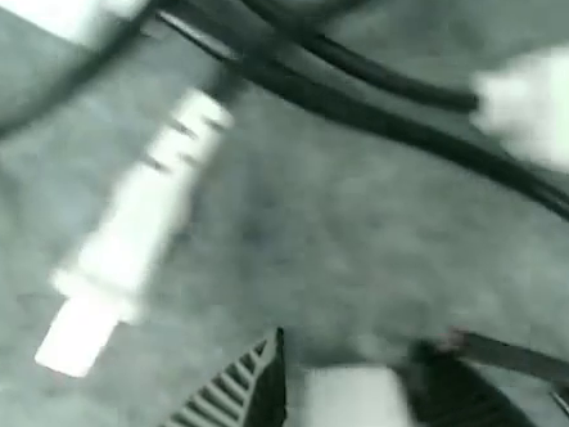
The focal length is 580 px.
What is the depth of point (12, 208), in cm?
10.2
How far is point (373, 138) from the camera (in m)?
0.105
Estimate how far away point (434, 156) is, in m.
0.108
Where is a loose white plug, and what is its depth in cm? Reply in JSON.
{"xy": [129, 230], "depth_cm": 9.4}
